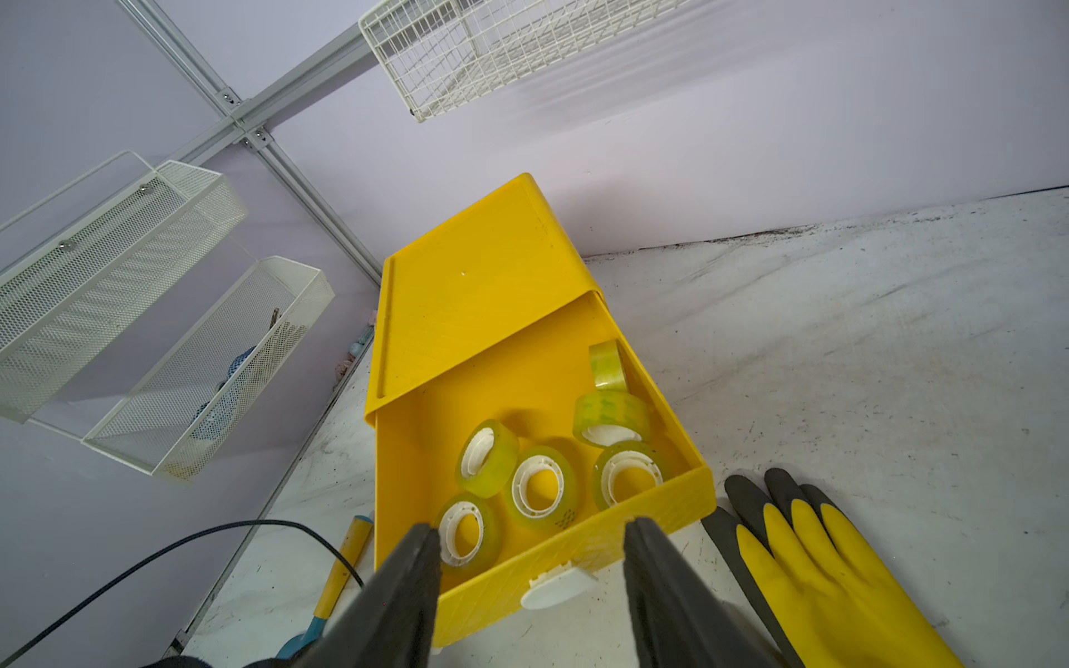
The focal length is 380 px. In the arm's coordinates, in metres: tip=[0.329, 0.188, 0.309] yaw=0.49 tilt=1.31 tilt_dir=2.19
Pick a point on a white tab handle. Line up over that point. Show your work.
White tab handle: pixel (555, 586)
Going straight down, the gripper lands: below the picture
Offset right in the picture ≈ -0.033 m
Offset up in the picture ≈ 0.017 m
Picture right, in the arm's axes = (cos(yaw), sin(yaw)) = (cos(0.49), sin(0.49)) = (0.882, 0.471)
Picture up, in the arm's axes = (-sin(yaw), cos(yaw)) = (-0.471, 0.882)
Move = offset right × picture right + offset up × picture up = -0.033 × (0.882, 0.471) + 0.017 × (-0.471, 0.882) = (-0.037, -0.001) m
Goal = tip + move = (0.329, 0.188) + (-0.037, -0.001) = (0.292, 0.187) m
Length of the move = √((-0.037)² + (-0.001)²) = 0.037 m
Lined up before the move (within 0.02 m)? 0.037 ≥ 0.02, so no
